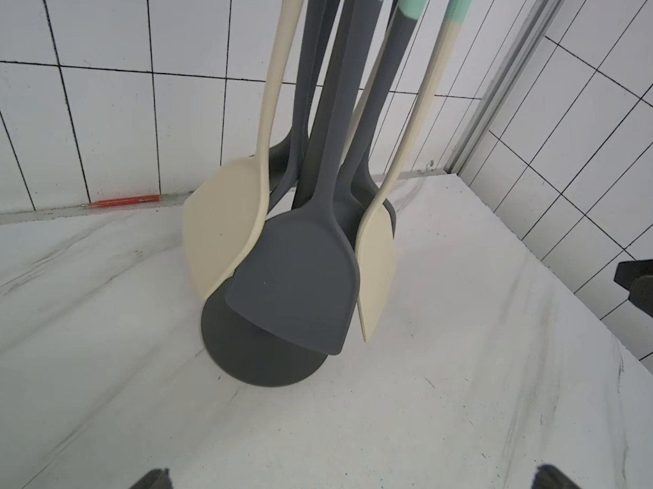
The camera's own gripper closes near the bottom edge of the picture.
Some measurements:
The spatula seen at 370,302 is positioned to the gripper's right.
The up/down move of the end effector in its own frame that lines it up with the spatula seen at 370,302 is 60 millimetres down.
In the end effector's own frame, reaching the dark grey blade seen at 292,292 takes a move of 37 millimetres to the left, 39 millimetres down and 168 millimetres forward.
